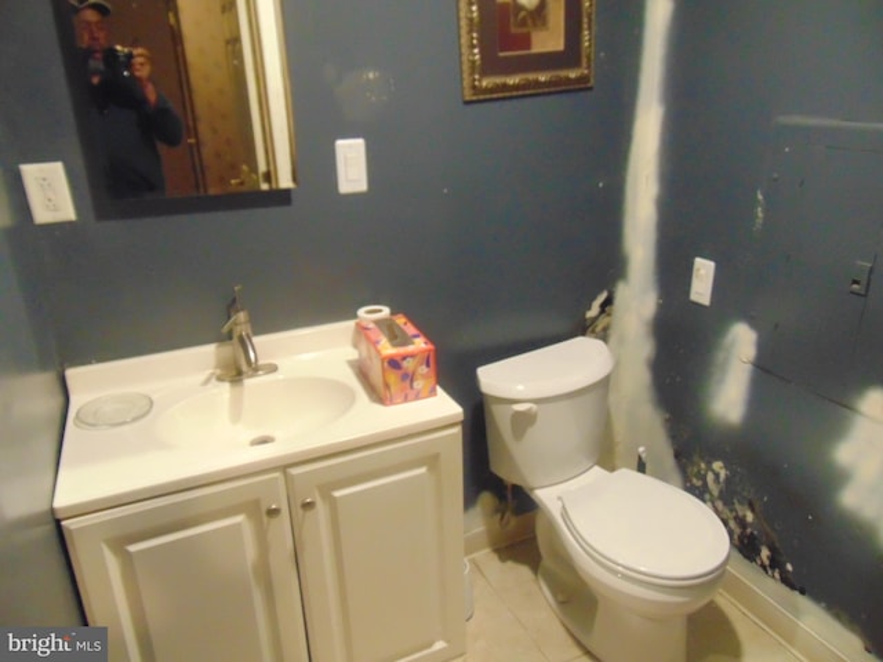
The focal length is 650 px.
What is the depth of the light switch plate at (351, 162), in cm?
155.1
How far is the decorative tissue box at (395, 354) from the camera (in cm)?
141.6
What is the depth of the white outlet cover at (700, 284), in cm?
173.8
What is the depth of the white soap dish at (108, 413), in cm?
139.0
